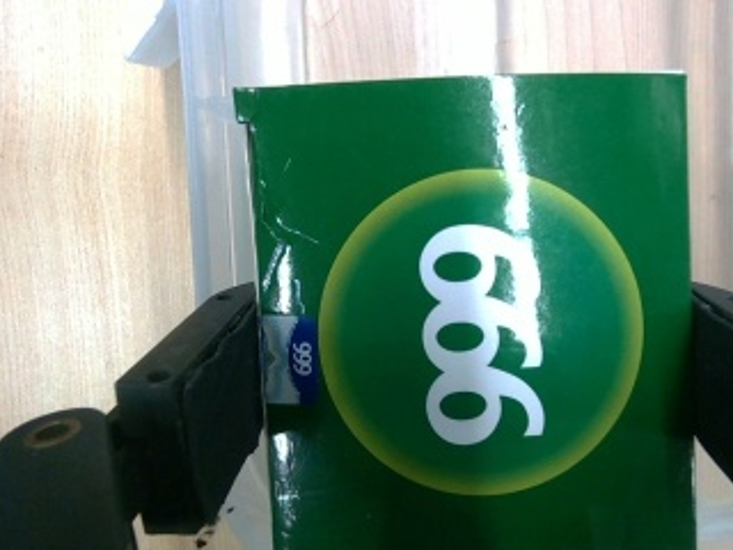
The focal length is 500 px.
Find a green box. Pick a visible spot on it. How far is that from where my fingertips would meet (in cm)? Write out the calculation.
Where the fingertips would meet: at (464, 303), depth ≈ 11.2 cm
Green box: at (470, 202), depth ≈ 7.8 cm
Ahead = object depth - fingertip depth = 7.8 - 11.2 = -3.4 cm
Right of the fingertips ≈ -0.2 cm
Down from the fingertips ≈ -1.8 cm
Total distance = √(ahead² + right² + down²) = √((-3.4)² + (-0.2)² + (-1.8)²) = 3.9 cm
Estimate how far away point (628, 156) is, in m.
0.077
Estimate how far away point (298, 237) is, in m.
0.080
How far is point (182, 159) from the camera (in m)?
0.190
